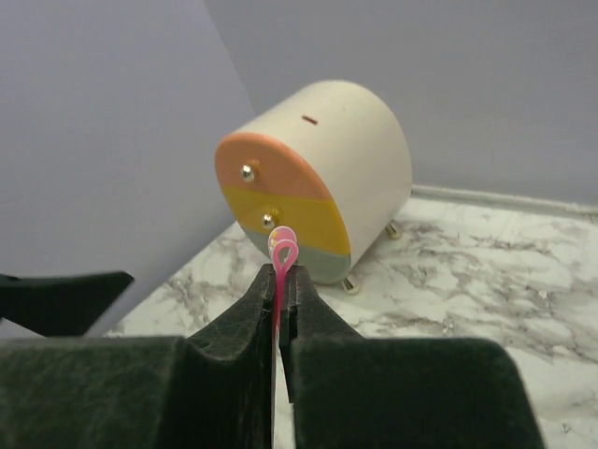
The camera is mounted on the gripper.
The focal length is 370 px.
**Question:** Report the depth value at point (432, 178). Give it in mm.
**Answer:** About 660 mm.

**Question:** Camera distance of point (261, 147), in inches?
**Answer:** The depth is 16.6 in.

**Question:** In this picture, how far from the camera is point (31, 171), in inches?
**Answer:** It's 22.8 in away.

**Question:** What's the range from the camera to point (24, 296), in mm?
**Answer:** Close to 256 mm.

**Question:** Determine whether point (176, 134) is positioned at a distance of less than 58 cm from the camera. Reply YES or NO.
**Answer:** NO.

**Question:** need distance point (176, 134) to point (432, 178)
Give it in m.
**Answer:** ~0.503 m

